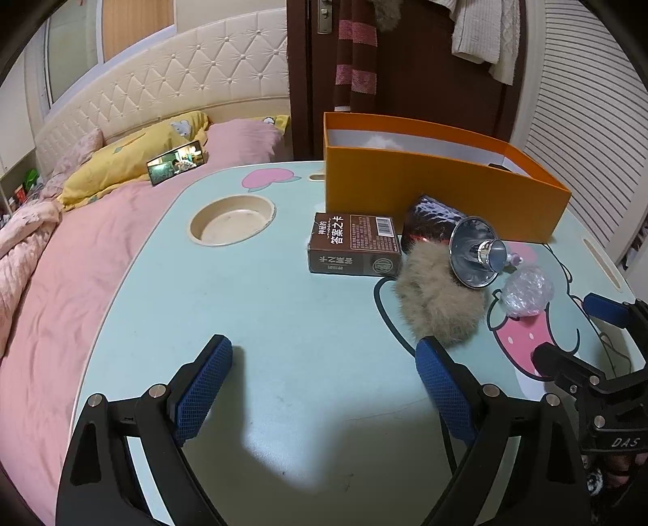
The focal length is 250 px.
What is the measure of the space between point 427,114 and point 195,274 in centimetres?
85.4

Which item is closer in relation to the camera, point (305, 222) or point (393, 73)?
point (305, 222)

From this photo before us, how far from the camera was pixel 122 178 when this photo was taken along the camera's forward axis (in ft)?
1.705

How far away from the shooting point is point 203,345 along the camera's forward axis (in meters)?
0.118

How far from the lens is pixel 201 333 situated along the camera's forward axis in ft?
0.404

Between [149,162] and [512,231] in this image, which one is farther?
[149,162]

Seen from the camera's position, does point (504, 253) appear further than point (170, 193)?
No

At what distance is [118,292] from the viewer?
14.1 centimetres

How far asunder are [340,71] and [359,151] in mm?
636

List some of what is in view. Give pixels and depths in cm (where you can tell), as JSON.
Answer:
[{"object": "silver cone", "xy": [474, 252], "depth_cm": 10.6}, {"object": "mint table", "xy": [263, 323], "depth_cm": 13.0}, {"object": "clear plastic wad", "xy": [527, 293]}, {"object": "brown carton", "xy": [354, 244], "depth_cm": 14.4}, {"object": "orange box", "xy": [437, 194], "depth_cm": 15.6}, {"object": "tan fur puff", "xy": [440, 301], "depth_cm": 10.5}]

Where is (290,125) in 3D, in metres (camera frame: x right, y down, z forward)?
(-0.107, -0.501, 0.747)

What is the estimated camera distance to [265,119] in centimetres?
70.7

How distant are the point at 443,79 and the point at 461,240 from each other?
81.3 cm

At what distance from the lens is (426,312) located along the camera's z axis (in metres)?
0.110

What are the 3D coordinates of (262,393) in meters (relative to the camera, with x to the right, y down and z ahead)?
(-0.027, 0.056, 0.103)

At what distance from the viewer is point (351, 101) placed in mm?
590

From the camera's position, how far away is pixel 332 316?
0.438 feet

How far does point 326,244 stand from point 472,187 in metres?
0.116
